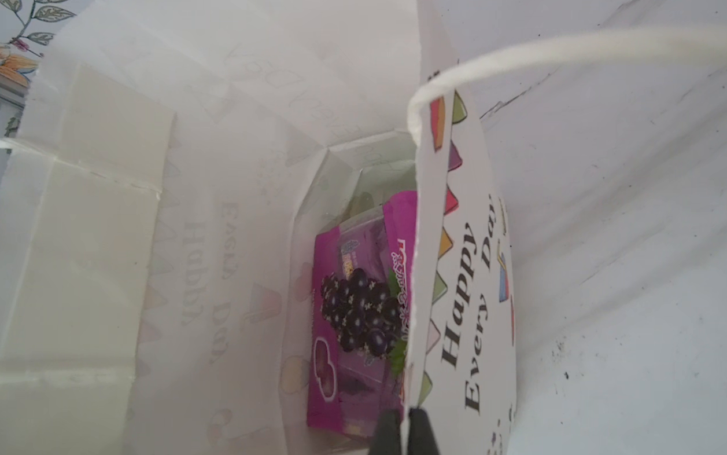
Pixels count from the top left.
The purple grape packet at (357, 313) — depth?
approx. 27.7 cm

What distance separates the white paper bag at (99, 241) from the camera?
approx. 20.5 cm

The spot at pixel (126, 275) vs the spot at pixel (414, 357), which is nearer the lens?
the spot at pixel (414, 357)

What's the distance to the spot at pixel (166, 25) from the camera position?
approx. 18.0 cm

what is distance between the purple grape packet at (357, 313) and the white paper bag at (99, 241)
approx. 15.3 cm

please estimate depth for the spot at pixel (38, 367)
approx. 17.9 cm

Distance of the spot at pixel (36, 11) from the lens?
approx. 61.8 cm

